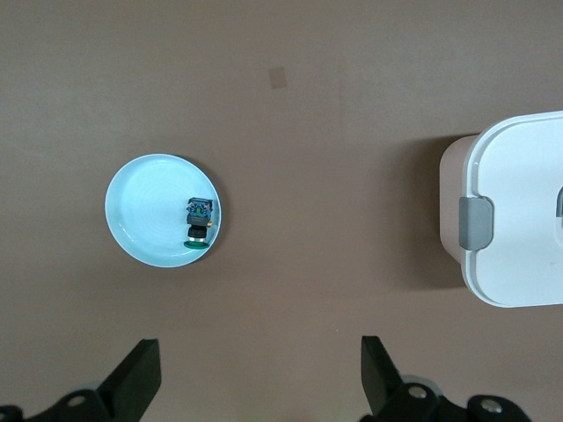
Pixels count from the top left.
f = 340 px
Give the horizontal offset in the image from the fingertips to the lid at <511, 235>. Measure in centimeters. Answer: 28.0 centimeters to the right
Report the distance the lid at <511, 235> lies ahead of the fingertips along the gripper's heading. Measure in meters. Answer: 0.241 meters
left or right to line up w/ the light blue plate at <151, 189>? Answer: left
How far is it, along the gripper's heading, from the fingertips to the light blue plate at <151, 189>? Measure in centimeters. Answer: 39.0 centimeters
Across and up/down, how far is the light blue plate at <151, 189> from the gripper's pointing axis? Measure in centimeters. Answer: 20.4 centimeters to the left and 6.9 centimeters up
